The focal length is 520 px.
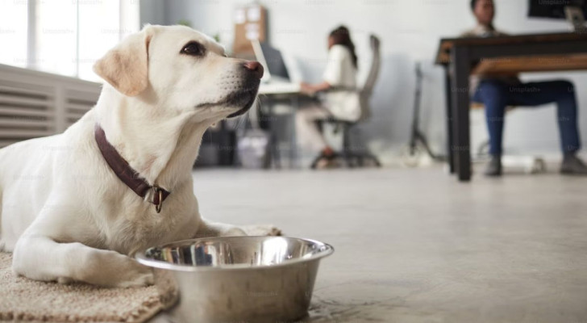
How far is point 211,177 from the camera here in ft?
16.2

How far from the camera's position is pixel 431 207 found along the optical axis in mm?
2285

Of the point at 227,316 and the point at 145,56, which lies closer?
the point at 227,316

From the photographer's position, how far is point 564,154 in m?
4.09

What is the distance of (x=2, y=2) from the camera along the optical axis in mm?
3225

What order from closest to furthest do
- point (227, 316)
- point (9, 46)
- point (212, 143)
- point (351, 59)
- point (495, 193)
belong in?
point (227, 316), point (495, 193), point (9, 46), point (351, 59), point (212, 143)

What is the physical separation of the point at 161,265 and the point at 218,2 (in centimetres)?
747

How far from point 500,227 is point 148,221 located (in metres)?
1.16

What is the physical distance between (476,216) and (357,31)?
5648 mm

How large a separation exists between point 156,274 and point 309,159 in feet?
21.3

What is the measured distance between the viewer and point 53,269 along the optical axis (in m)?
1.01

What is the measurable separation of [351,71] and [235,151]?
2.14 meters

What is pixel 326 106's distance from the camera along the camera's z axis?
6.21 metres

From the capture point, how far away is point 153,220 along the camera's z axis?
3.77 feet

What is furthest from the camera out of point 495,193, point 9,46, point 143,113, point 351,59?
point 351,59

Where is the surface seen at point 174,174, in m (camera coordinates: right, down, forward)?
(-0.28, 0.03, 1.21)

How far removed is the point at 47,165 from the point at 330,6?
651 centimetres

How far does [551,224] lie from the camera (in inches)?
67.9

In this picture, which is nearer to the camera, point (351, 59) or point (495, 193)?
point (495, 193)

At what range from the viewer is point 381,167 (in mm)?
6281

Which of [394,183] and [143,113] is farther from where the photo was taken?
[394,183]

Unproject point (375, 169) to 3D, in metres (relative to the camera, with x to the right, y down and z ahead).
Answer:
(0.94, 0.09, 5.89)

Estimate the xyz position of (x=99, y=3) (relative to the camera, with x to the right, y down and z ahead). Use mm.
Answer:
(-1828, -1486, 4859)
